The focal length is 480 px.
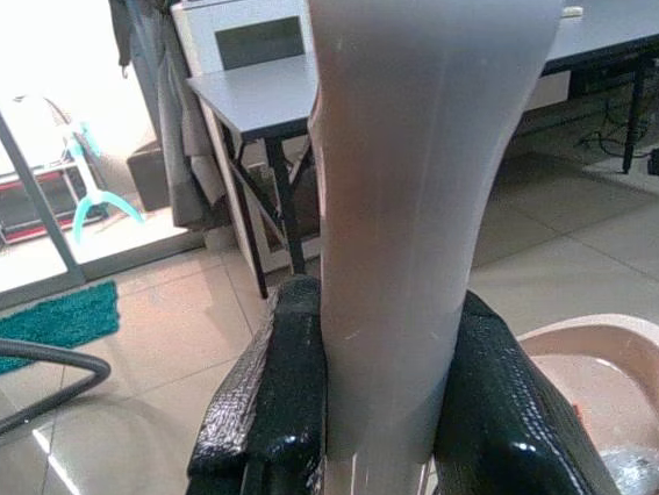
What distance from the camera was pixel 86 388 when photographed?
1.063 metres

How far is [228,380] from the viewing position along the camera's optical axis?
0.065m

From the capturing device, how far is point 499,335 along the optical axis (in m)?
0.073

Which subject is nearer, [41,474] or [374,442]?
[374,442]

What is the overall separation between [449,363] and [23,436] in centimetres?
121.9

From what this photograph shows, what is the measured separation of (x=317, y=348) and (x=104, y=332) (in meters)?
1.340

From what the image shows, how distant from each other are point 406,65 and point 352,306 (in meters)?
0.033

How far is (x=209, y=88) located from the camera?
2.978 feet

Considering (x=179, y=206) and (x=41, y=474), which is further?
(x=179, y=206)

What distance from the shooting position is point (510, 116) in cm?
6.9

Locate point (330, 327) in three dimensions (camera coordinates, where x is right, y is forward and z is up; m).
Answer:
(0.000, 0.065, -0.011)

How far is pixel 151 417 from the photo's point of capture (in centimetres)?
100.1

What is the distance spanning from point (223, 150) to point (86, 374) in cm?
63.0

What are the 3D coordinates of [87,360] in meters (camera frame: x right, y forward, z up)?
(-0.490, 0.955, -0.230)

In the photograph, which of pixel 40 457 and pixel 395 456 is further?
pixel 40 457

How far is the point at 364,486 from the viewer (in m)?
0.082

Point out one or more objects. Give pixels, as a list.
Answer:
- grey broom handle [407, 210]

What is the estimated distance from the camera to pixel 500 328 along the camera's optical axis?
0.076 metres
